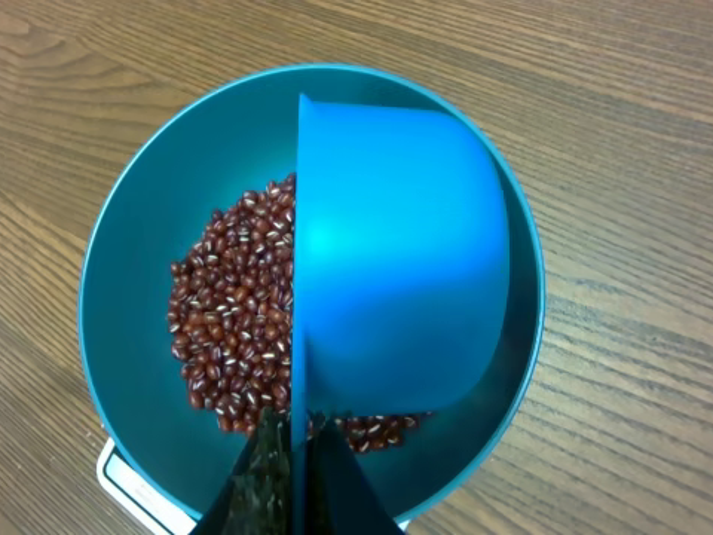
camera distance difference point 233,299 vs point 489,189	11.2 cm
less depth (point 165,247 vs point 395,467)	point 395,467
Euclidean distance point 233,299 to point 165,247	4.0 cm
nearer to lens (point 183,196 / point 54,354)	point 183,196
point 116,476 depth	24.7 cm
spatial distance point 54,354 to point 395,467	22.9 cm
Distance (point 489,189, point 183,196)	15.3 cm
